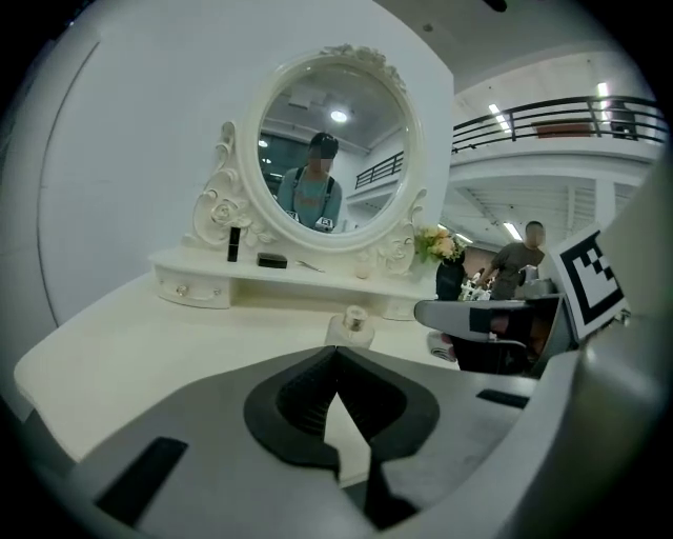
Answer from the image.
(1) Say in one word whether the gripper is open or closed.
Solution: Open
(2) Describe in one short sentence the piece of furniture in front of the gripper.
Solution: It is a white vanity table with an ornate oval mirror.
(3) Which is the closer of the two, the spot at (253, 146) or the spot at (476, 338)?
Solution: the spot at (476, 338)
(4) Please report the distance between the lens and the spot at (376, 175). Use cm.
Solution: 45.4cm
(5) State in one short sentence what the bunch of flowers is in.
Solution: The flowers are in a dark vase.
(6) What depth would a depth sensor at the camera report for the small container at (353, 324) (cm)?
Solution: 20.5cm
